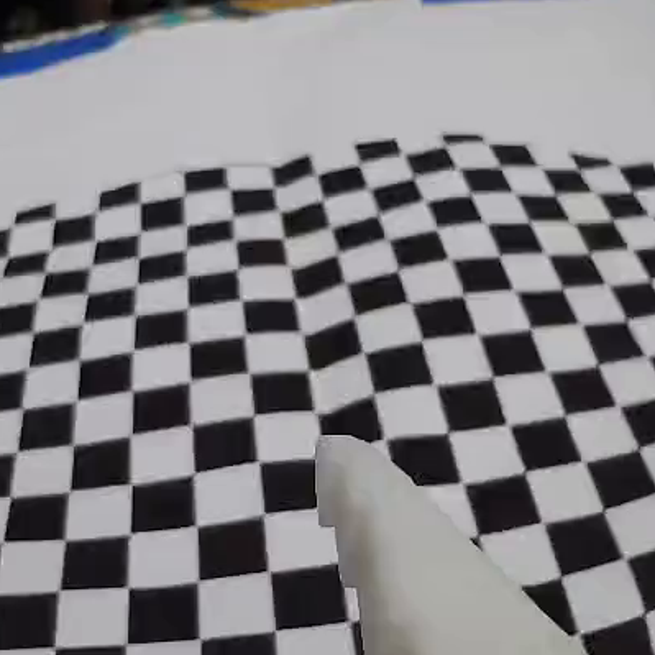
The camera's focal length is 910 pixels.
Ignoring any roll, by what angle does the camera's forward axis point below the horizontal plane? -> 40°
